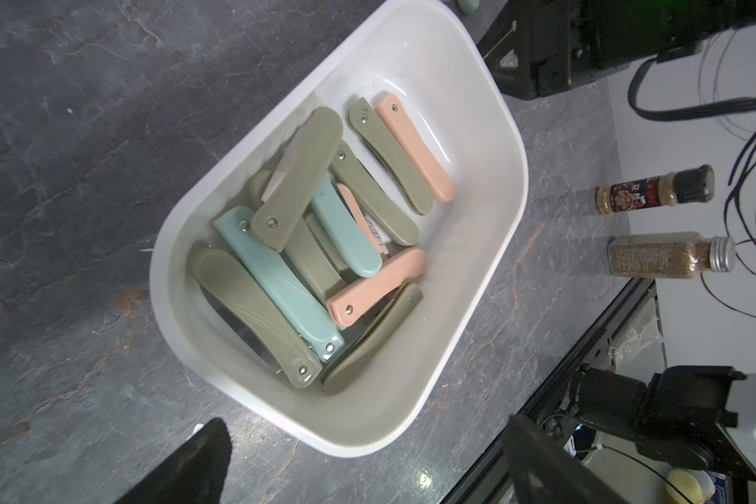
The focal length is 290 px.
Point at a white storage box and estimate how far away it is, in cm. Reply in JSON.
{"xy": [410, 55], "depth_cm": 21.3}
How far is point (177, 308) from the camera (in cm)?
12.5
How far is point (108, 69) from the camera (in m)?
0.155
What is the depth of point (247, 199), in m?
0.179
